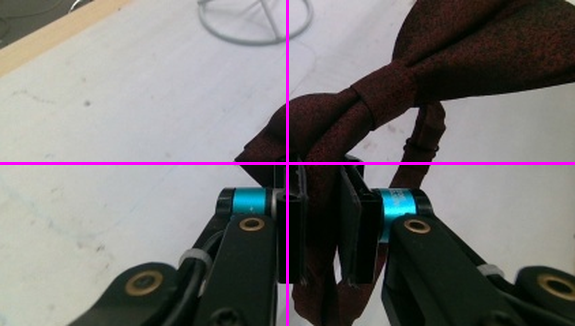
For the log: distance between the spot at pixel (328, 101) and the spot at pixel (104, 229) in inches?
8.0
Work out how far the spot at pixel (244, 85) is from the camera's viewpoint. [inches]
11.7
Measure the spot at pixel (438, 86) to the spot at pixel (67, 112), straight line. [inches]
12.1
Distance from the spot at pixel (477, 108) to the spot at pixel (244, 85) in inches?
9.3
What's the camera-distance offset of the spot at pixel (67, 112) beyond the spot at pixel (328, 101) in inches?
6.9
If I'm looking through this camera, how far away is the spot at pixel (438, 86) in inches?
3.4
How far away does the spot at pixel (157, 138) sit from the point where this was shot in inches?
10.2
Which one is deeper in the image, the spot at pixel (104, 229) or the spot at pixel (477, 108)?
spot at pixel (477, 108)
